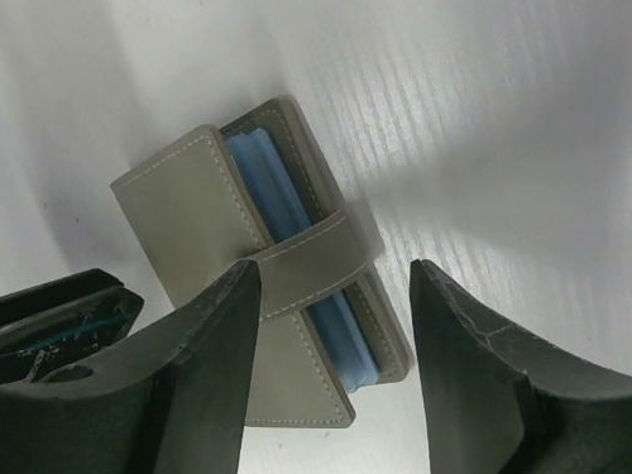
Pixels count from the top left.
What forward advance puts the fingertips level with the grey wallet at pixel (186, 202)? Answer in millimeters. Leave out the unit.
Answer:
33
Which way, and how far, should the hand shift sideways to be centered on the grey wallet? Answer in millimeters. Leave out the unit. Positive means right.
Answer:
-48
